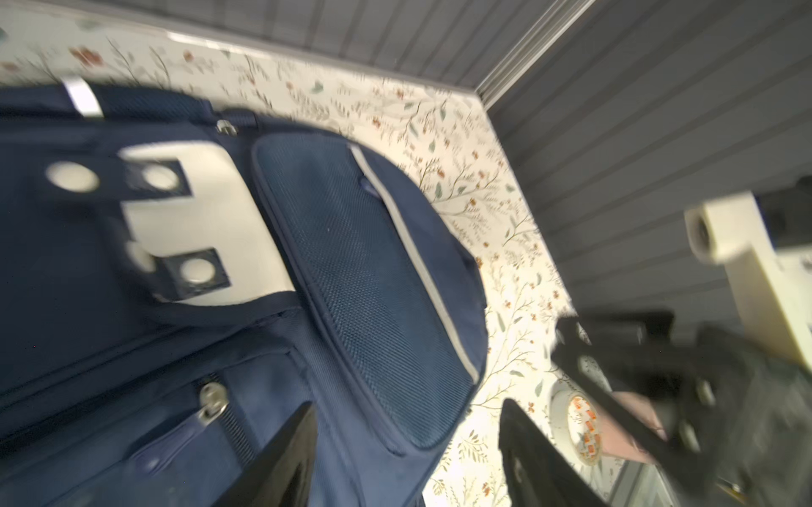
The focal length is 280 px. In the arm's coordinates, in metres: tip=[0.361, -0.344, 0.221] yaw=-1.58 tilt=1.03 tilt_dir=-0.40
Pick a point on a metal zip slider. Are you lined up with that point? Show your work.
Metal zip slider: pixel (156, 455)
Going straight down, the gripper lands at: (323, 412)
Offset right in the image: about -0.070 m
Offset up in the image: about -0.015 m
Image right, in the arm's axes = (cos(yaw), sin(yaw)) = (cos(-1.58), sin(-1.58)) = (-0.009, -1.000)
Image up, in the arm's axes = (-sin(yaw), cos(yaw)) = (1.000, -0.009)
Move = offset right * image right + offset up * image up = -0.070 * (-0.009, -1.000) + (-0.015) * (1.000, -0.009) = (-0.014, 0.070) m
New position = tip + move = (0.361, -0.344) + (-0.014, 0.070) = (0.347, -0.274) m
Distance to move = sqrt((-0.014)^2 + 0.070^2) = 0.071 m
Lined up (within 0.02 m)? 0.071 >= 0.02, so no
